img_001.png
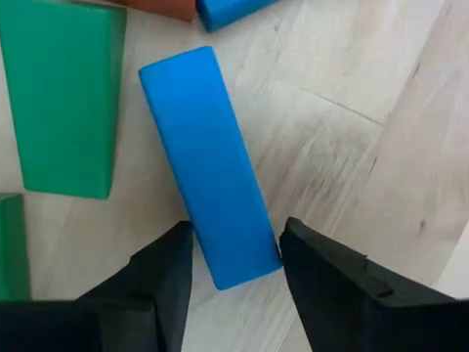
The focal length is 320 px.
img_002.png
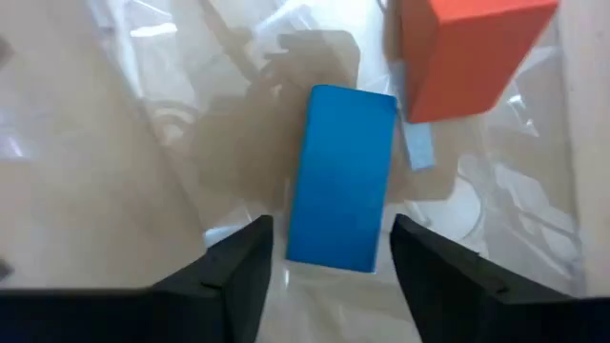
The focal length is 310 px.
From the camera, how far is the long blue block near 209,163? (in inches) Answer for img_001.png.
3.8 in
